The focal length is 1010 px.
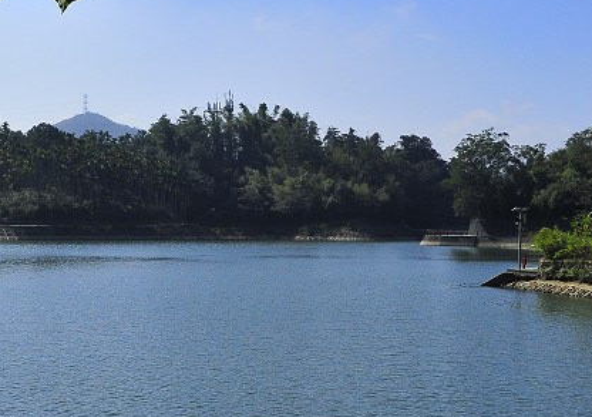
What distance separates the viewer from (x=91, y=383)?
18.5 meters

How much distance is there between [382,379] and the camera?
19093mm

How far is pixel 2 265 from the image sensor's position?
62831 mm

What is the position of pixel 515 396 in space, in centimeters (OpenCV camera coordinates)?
(382, 327, 1714)

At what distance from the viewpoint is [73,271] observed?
188 ft

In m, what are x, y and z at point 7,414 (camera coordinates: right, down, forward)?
(-4.33, 3.13, 15.39)

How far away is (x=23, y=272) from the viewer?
55051 mm

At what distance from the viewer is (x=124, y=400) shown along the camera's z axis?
54.7 feet

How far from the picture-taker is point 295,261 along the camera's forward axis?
73.1m

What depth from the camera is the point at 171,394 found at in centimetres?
1727

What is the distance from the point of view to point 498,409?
15959 millimetres
